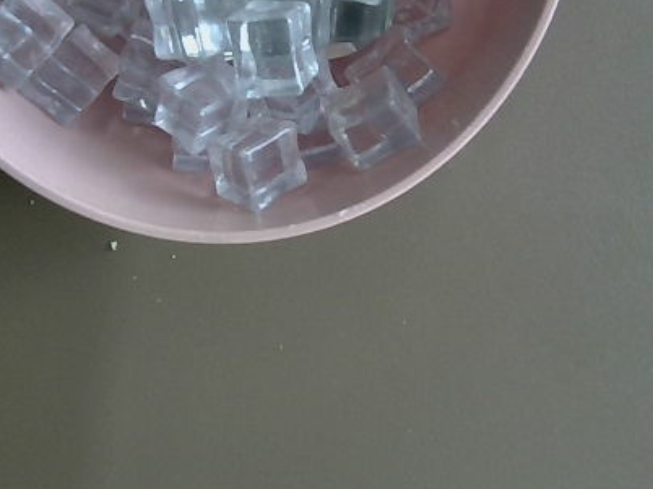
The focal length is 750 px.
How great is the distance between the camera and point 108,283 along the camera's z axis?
1.047ft

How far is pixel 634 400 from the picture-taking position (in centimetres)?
35.0

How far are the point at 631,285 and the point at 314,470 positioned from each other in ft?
0.54

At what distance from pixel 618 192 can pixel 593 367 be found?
0.262ft

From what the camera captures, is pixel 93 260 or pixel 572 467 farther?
pixel 572 467

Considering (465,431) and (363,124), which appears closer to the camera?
(363,124)

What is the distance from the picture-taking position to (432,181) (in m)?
0.32

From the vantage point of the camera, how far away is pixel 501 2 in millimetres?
235

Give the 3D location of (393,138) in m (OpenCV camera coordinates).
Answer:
(0.021, -0.033, 0.236)

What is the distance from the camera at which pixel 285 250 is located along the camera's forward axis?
322mm

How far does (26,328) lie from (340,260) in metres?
0.14

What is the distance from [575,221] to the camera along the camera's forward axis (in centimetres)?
32.8

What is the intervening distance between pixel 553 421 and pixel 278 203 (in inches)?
7.39

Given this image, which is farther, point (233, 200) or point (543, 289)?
point (543, 289)

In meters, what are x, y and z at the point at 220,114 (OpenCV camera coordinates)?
(-0.033, -0.040, 0.230)

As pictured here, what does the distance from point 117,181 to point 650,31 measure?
0.23m

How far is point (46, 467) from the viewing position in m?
0.34

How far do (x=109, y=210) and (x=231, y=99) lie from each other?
0.163 feet

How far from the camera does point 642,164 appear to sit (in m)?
0.33

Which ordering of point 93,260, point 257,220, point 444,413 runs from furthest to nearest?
point 444,413 → point 93,260 → point 257,220

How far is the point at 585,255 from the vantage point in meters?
0.33

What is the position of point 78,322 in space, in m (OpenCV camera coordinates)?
(-0.106, 0.033, 0.322)

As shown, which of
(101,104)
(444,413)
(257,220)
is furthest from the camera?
(444,413)
